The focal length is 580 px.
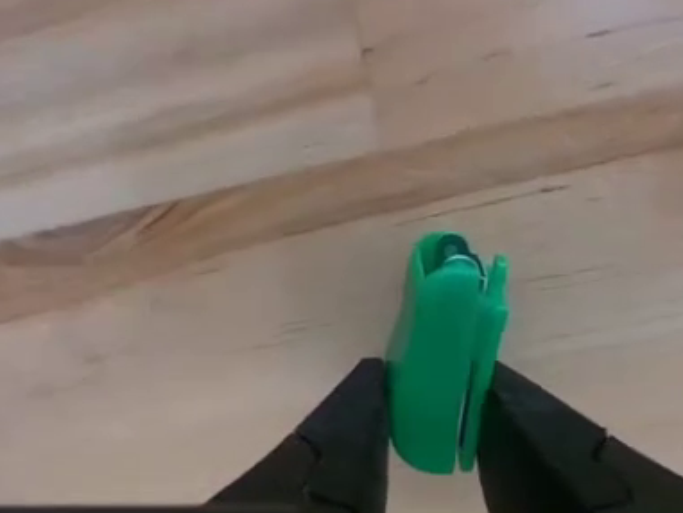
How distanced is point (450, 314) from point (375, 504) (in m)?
0.029

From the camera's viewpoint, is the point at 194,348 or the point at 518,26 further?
the point at 194,348

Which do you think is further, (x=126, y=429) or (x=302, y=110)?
(x=126, y=429)

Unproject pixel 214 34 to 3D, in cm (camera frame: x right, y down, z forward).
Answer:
(-1.8, -3.2, 8.7)

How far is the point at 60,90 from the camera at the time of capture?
9.2 cm

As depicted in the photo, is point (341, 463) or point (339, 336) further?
point (339, 336)

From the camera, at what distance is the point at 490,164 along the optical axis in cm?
9.1

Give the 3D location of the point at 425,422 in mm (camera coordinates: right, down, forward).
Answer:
(13, 26, 90)

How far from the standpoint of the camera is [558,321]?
0.102 meters

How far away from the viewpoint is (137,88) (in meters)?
0.091

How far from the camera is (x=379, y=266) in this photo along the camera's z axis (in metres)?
0.100

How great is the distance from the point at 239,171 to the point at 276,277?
1.9cm

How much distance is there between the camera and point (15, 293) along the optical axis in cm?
10.8

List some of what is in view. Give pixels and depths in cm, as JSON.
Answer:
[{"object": "small green plastic staple remover", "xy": [440, 375], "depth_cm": 8.8}]

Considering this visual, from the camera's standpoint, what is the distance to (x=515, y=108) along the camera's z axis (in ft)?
0.288

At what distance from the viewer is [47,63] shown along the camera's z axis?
0.090 metres

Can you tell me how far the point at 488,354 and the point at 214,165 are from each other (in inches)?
2.06

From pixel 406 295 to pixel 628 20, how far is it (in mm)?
52
